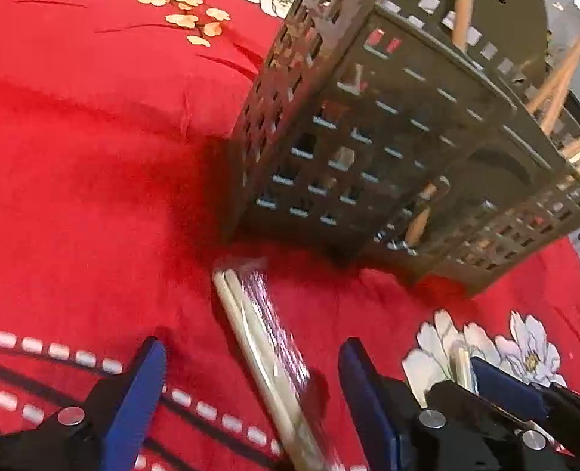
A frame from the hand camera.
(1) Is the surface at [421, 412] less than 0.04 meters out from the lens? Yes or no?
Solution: No.
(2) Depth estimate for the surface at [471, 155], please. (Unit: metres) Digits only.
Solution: 0.119
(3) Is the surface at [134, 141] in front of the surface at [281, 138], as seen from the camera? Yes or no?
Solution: No.
